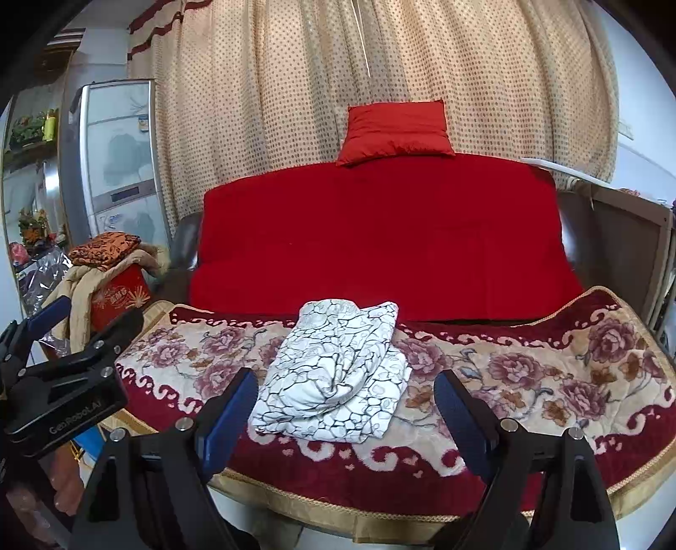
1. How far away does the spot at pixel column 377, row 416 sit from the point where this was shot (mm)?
around 371 millimetres
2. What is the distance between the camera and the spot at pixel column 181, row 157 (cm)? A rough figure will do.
around 103 centimetres
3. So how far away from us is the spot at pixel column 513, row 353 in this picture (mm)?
around 529 millimetres
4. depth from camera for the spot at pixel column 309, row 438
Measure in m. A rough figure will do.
around 0.39 metres
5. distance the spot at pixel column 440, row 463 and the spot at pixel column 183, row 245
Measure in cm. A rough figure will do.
around 135 centimetres
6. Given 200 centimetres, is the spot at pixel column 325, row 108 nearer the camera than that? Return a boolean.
true
